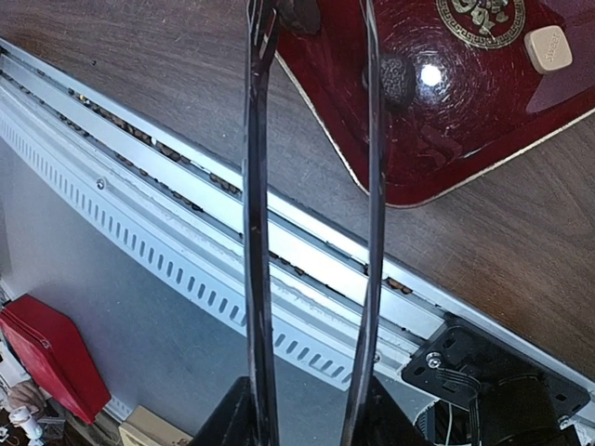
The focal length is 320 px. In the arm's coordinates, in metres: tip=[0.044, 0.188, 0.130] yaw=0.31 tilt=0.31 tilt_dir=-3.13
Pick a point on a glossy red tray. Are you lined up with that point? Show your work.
Glossy red tray: at (490, 106)
Going straight down, the gripper lands at: (362, 245)
Offset right in the image ≈ 0.075 m
Offset up in the image ≈ 0.093 m
Image right, in the arm's axes = (cos(yaw), sin(yaw)) = (cos(0.31), sin(0.31)) = (0.952, 0.305)
Image up, in the arm's axes = (-sin(yaw), cos(yaw)) = (-0.305, 0.952)
Move = offset right * image right + offset up * image up = 0.075 * (0.952, 0.305) + 0.093 * (-0.305, 0.952) = (0.043, 0.111) m
Target = tip + move = (0.044, 0.188) + (0.043, 0.111) = (0.087, 0.299) m
Length of the move = sqrt(0.043^2 + 0.111^2) = 0.119 m
Lined up (within 0.02 m)? 0.119 >= 0.02, so no
